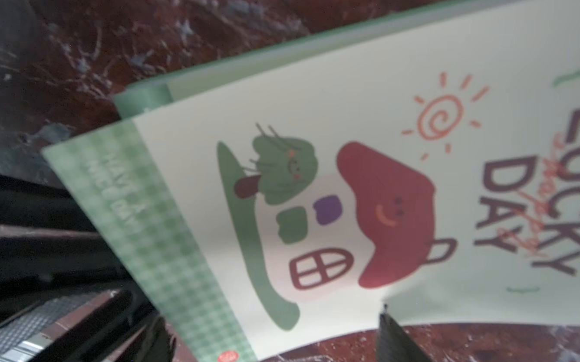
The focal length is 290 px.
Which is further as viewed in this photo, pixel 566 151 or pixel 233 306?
pixel 233 306

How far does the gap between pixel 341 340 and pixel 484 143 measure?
0.374 ft

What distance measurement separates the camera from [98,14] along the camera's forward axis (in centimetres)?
7.6

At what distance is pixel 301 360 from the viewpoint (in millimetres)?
164

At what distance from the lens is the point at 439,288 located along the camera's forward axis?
9.9 cm

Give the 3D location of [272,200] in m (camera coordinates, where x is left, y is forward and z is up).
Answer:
(0.005, 0.078, -0.004)

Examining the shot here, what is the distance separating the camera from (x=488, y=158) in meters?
0.072

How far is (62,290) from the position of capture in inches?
2.49

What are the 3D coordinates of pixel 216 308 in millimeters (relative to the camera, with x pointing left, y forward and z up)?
(23, 91, -37)

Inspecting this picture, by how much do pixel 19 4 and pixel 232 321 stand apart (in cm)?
10.9

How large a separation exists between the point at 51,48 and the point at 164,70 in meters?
0.037

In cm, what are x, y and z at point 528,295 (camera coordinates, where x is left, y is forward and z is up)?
(-7.4, 9.9, -3.3)

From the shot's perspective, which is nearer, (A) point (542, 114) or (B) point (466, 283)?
(A) point (542, 114)

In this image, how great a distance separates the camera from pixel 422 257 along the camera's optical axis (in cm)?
9.1

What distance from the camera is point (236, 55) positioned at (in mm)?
78

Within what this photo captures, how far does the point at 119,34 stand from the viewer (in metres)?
0.078

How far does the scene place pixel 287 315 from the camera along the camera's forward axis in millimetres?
103

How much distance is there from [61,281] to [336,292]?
0.077m

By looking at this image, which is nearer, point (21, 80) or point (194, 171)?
point (194, 171)

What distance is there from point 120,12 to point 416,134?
0.271ft

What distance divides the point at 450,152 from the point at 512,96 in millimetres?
16
